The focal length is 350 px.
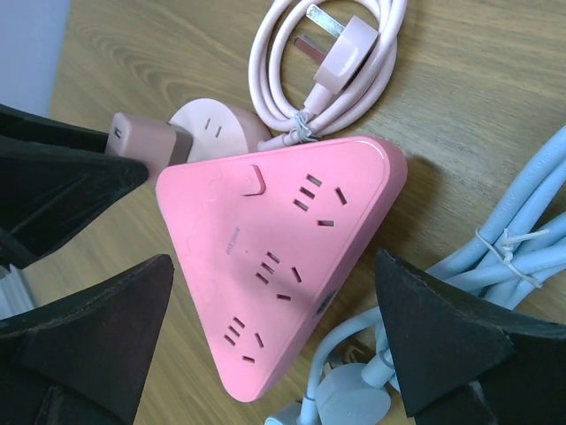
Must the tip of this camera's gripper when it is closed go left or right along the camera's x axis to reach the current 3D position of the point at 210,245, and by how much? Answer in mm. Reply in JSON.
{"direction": "left", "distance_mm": 34}

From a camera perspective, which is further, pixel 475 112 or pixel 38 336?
pixel 475 112

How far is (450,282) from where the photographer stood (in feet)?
0.47

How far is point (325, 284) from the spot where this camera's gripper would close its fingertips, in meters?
0.03

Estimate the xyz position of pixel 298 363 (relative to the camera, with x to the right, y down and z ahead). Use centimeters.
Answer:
(0.9, 9.5, 22.3)

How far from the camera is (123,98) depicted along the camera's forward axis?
1.167 feet

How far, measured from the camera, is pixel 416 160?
17.7 centimetres

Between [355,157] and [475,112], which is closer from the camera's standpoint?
[355,157]

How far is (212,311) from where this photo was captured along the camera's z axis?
0.19 m

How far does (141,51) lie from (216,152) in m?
0.19

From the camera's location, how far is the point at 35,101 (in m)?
0.51

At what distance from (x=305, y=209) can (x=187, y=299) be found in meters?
0.18

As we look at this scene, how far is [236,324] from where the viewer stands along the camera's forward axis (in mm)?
180

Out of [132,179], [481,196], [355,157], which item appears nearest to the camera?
[355,157]

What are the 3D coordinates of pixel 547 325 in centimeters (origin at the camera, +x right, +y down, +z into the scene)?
(5.5, 2.3, 7.3)

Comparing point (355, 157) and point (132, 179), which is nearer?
point (355, 157)

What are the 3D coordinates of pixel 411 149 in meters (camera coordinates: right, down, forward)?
(0.065, -0.034, 0.179)

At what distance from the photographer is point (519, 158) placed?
15.0 centimetres

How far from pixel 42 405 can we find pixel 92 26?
45.0 centimetres

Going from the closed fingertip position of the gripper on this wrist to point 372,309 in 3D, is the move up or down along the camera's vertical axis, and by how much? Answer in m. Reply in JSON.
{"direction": "down", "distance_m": 0.029}

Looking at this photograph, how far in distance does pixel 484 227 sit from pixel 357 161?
57 millimetres

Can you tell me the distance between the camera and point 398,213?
184mm

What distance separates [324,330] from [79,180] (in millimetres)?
166

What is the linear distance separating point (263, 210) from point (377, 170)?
0.06m

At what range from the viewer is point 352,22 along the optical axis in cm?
16.5

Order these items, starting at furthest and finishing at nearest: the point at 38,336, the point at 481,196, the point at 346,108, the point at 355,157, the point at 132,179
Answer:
1. the point at 132,179
2. the point at 346,108
3. the point at 481,196
4. the point at 355,157
5. the point at 38,336

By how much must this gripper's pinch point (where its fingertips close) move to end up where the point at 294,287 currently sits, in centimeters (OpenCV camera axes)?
(1.0, 1.4, 1.1)
